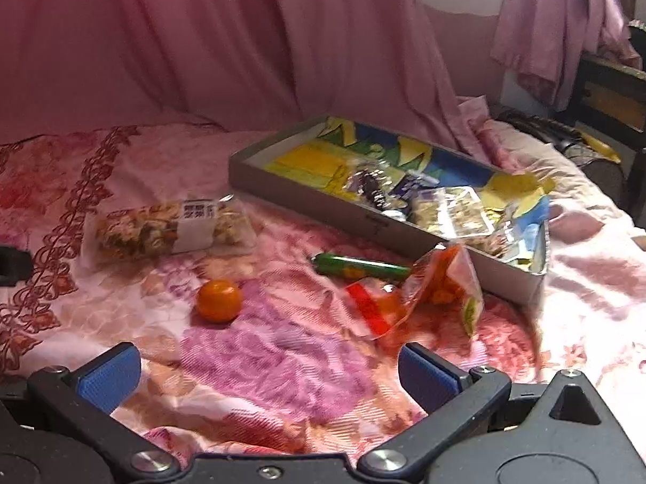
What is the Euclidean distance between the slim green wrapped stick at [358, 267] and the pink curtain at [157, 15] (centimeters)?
53.4 cm

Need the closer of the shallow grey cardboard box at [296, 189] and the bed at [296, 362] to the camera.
the bed

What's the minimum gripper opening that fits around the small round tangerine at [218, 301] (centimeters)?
3.4 cm

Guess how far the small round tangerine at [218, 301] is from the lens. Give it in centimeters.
28.2 cm

